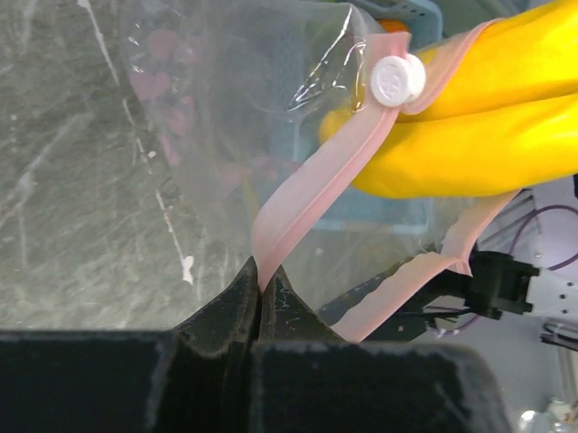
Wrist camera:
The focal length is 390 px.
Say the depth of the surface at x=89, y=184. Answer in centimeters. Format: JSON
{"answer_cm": 39.1}

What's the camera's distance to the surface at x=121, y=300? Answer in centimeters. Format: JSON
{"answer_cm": 40.8}

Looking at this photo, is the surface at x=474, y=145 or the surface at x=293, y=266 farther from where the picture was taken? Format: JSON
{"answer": "surface at x=293, y=266"}

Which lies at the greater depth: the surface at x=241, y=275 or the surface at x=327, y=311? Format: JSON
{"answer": "surface at x=327, y=311"}

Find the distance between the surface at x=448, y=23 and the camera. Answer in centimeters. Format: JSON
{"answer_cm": 59.2}

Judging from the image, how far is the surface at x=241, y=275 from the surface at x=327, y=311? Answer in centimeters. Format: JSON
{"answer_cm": 43.5}

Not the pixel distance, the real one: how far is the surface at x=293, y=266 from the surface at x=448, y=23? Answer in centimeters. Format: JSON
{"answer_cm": 43.7}

